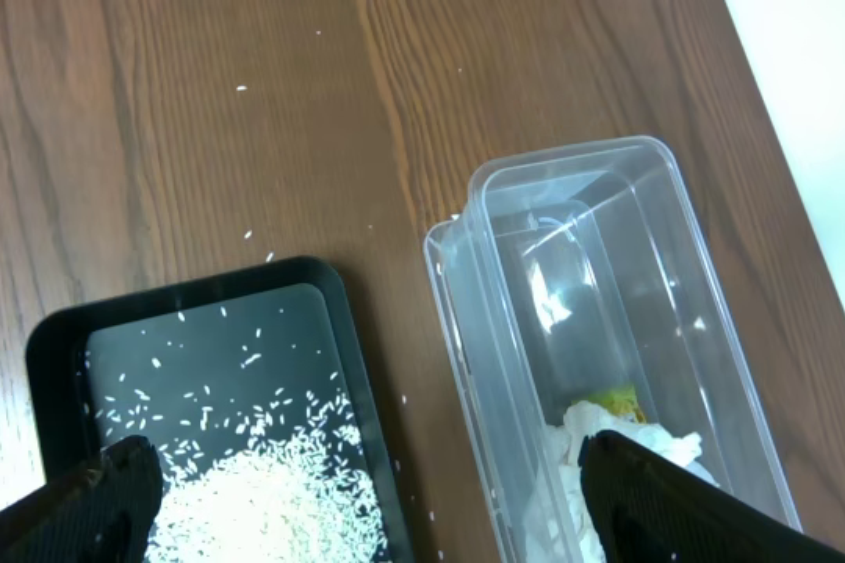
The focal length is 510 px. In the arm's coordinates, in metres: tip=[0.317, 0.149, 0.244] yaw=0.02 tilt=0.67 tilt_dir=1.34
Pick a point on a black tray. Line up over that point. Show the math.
Black tray: pixel (97, 343)
Where the gripper would land: (292, 403)
Offset right in the image ≈ -0.125 m
Offset up in the image ≈ 0.038 m
Image right, in the arm's axes = (cos(yaw), sin(yaw)) = (cos(0.02), sin(0.02)) = (1.000, 0.020)
Image up, in the arm's axes = (-sin(yaw), cos(yaw)) = (-0.020, 1.000)
Move = offset right × image right + offset up × image up = -0.125 × (1.000, 0.020) + 0.038 × (-0.020, 1.000) = (-0.126, 0.035) m
Goal = tip + move = (0.317, 0.149) + (-0.126, 0.035) = (0.191, 0.184) m
Distance to move = √((-0.126)² + 0.035²) = 0.131 m
Lined up to begin with (within 0.02 m)? 0.131 ≥ 0.02, so no
